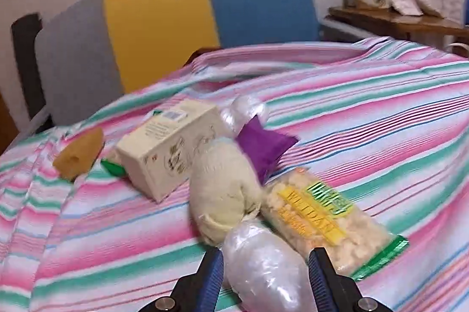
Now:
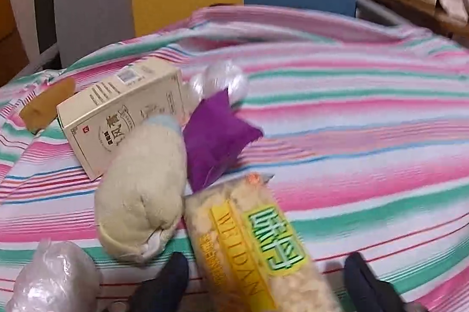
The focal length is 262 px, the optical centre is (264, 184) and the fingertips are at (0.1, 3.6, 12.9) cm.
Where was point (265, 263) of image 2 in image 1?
[329, 212]
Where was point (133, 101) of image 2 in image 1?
[186, 133]
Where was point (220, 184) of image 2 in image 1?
[276, 179]
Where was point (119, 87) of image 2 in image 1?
[170, 124]
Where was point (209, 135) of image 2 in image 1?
[259, 148]
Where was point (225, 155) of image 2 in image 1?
[274, 160]
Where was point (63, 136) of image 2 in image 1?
[110, 175]
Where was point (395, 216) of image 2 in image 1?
[399, 177]
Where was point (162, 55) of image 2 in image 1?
[187, 98]
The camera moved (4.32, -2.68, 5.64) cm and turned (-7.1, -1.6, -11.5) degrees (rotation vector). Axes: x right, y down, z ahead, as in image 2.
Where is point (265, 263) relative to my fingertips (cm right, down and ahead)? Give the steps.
Same point in image 1: (329, 212)
Lens distortion: small
Corrected for the turn = (329, 212) rotated by (7.1, 1.6, 11.5) degrees = (333, 193)
Disparity in y = 193 - 263 = -70 px
Pixels from centre = 193 - 184 = 9 px
Depth = (focal length × move down - pixels from centre × move ahead) / disparity = (262 × (-2.68) - 9 × 5.64) / (-70) = (-702.16 - 50.76) / (-70) = -752.92 / (-70) = 10.8 cm
Right of the camera = (x - centre x) × depth / focal length = (265 - 264) × 10.8 / 262 = 0.0 cm
Down from the camera = (y - centre y) × depth / focal length = (263 - 184) × 10.8 / 262 = 3.3 cm
From the fingertips = (right, down, depth) - fingertips = (0.0, 3.3, 10.8) - (0.1, 3.6, 12.9) = (-0.1, -0.3, -2.1) cm
Between the fingers? yes
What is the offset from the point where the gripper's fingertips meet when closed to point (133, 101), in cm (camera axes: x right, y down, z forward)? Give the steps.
Same point in image 1: (186, 133)
Lens distortion: too large to triangulate
Depth ≈ 16.1 cm
Right of the camera ≈ -9.2 cm
Down from the camera ≈ -5.8 cm
From the fingertips = (right, down, depth) - fingertips = (-9.2, -5.8, 16.1) - (0.1, 3.6, 12.9) = (-9.3, -9.4, 3.2) cm
Between the fingers? no
